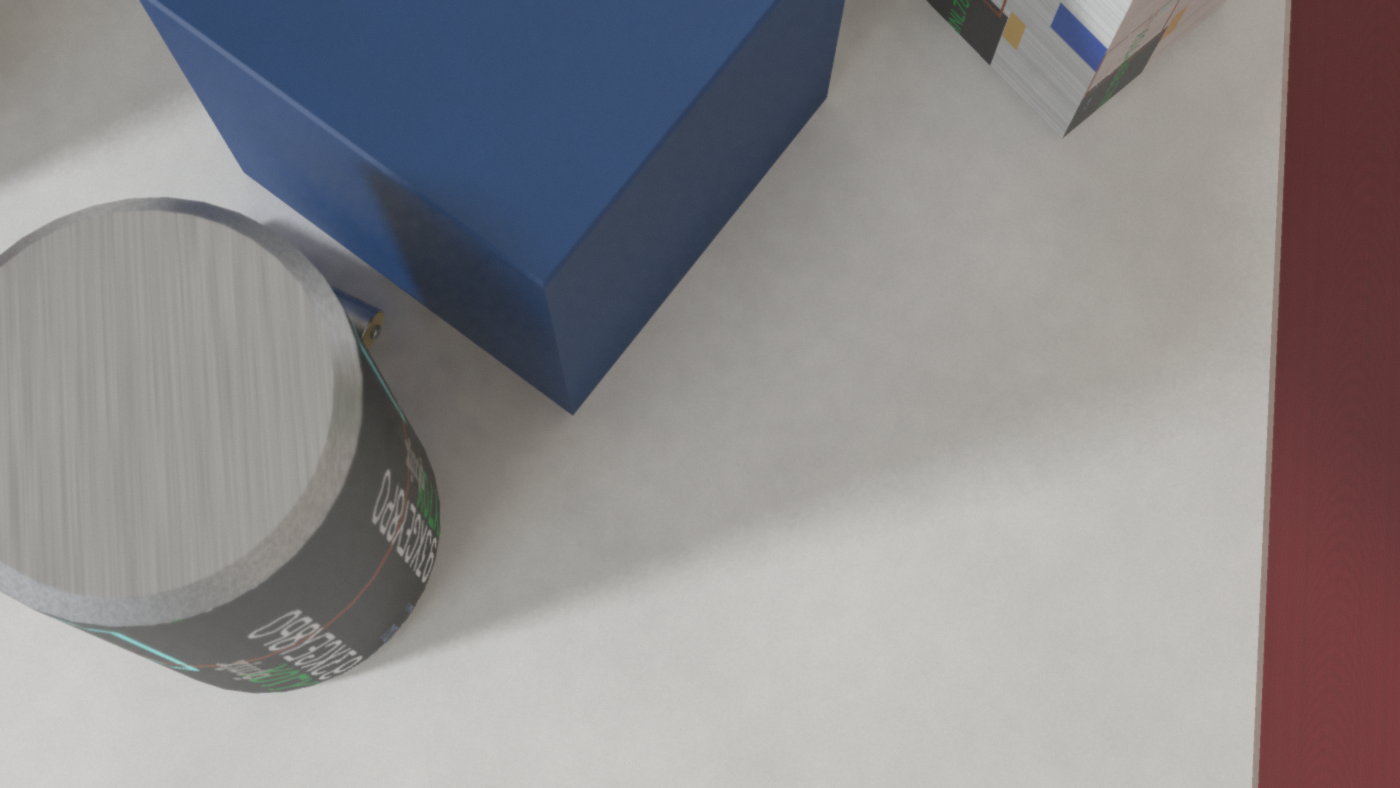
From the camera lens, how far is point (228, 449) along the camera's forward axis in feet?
0.957

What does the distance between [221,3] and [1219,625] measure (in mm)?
247

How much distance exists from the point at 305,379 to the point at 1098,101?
0.213 meters

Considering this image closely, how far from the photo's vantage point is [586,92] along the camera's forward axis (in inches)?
13.00

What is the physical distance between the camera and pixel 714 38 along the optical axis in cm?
33.3

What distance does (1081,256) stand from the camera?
1.375 feet

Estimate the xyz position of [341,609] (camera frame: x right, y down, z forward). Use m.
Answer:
(-0.068, 0.041, 0.340)

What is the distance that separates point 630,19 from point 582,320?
2.42 inches

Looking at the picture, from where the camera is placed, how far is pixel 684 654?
393mm

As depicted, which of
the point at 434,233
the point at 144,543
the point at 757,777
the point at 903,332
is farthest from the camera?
the point at 903,332

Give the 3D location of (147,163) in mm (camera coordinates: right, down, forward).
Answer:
(-131, -54, 423)

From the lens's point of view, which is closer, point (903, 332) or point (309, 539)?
point (309, 539)

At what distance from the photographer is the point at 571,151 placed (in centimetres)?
32.7

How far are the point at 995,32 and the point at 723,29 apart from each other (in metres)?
0.107

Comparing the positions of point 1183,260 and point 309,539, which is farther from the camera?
point 1183,260

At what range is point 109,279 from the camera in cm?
29.9

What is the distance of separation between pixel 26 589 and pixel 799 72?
0.192 metres

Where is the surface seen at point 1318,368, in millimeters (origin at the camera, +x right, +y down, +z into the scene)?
(325, -13, 939)

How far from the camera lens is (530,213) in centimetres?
32.4

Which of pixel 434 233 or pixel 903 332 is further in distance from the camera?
pixel 903 332

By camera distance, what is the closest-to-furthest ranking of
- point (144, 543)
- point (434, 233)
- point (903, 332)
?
point (144, 543) → point (434, 233) → point (903, 332)

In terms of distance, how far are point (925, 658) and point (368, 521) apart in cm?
13.6

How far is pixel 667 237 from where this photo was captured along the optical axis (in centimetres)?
37.7
